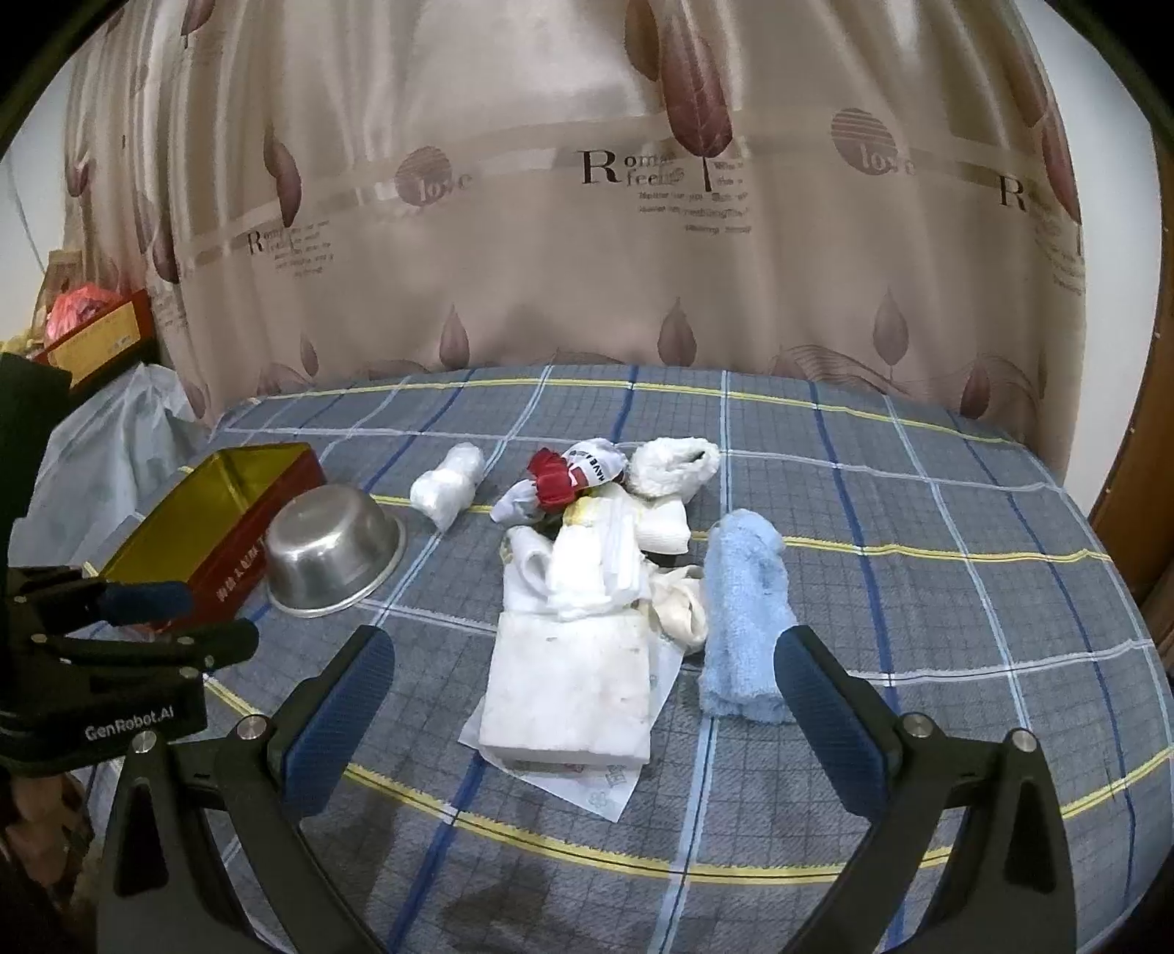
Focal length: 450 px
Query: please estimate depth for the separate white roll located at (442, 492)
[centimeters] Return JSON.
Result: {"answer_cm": 32.3}
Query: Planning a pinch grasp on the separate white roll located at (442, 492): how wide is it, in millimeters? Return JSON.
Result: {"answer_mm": 38}
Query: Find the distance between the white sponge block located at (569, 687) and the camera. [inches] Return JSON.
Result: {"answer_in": 7.1}
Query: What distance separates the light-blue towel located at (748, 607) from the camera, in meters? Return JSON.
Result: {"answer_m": 0.200}
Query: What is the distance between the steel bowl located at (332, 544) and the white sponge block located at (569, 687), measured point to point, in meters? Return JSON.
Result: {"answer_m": 0.198}
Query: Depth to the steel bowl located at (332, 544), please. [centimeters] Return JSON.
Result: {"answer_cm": 27.5}
